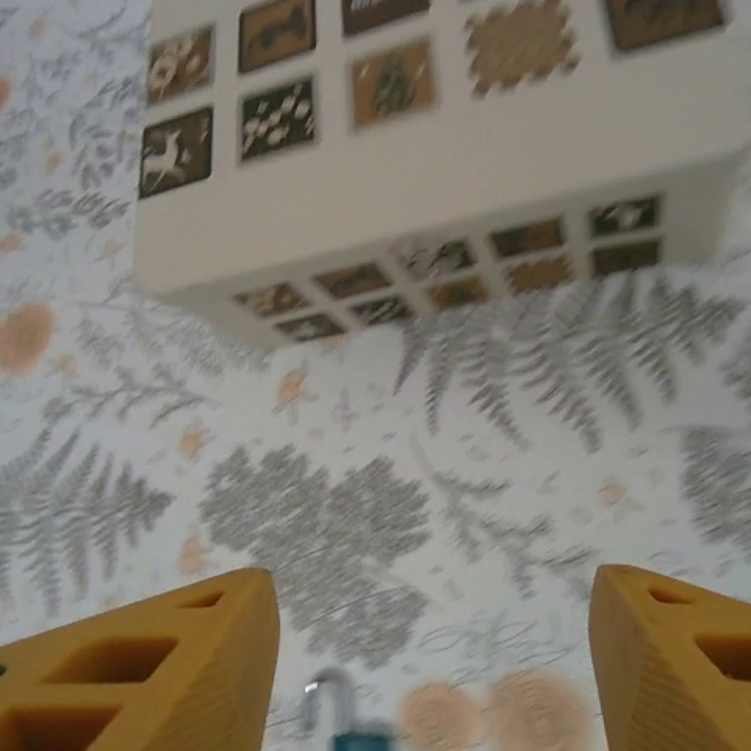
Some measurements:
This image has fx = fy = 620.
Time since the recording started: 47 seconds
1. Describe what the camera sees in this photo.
A white box decorated with rows of small brown, black and tan picture squares rests on a pale cloth printed with grey ferns, leaves and orange flowers. Two orange-yellow gripper fingers reach in from the lower corners. Between them, at the bottom edge, is part of a small object with a metal loop and a teal body that looks like a padlock.
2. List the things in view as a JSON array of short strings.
["white box with small picture squares", "botanical print cloth", "padlock-like object with a teal body", "left gripper finger", "right gripper finger"]
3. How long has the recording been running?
The recording has been running for 47 seconds.
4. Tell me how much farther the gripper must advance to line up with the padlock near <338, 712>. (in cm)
Around 10.2 cm to go.
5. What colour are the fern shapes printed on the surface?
Grey.
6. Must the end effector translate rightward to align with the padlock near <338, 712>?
Nope.
